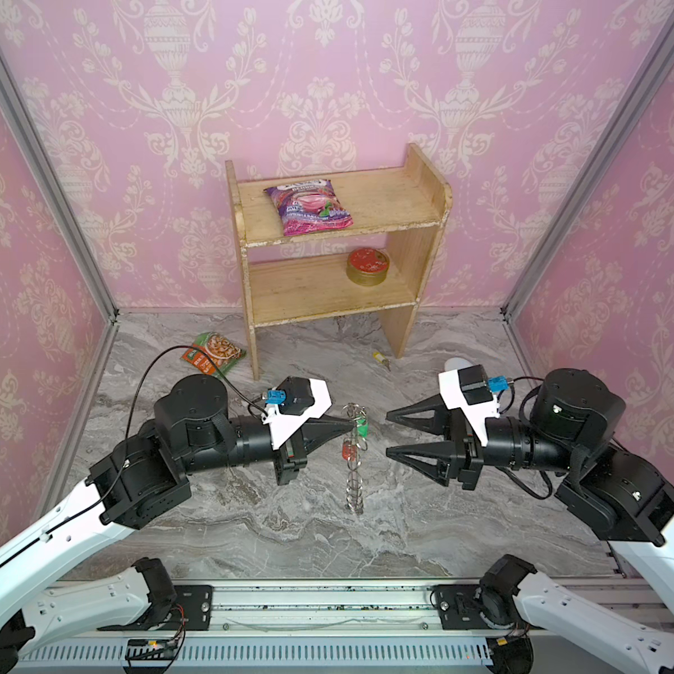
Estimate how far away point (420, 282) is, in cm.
91.9
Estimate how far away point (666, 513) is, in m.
0.405
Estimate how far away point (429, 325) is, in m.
1.210
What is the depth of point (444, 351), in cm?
113.9
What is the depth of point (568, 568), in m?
0.785
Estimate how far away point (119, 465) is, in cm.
43.2
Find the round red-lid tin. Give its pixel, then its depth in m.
(368, 267), 0.980 m
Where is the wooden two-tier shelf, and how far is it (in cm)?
(369, 243), 108.9 cm
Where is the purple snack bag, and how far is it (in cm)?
(312, 206), 77.2 cm
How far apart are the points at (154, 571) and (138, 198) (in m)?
0.807
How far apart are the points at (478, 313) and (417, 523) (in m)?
0.678
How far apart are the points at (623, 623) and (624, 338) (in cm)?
56.2
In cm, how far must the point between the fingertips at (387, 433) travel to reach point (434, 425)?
6.6
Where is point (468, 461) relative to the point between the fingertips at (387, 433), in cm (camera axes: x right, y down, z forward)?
7.0, 1.6, -7.2
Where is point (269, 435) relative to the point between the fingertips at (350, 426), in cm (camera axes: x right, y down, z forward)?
-9.8, 0.1, -5.2
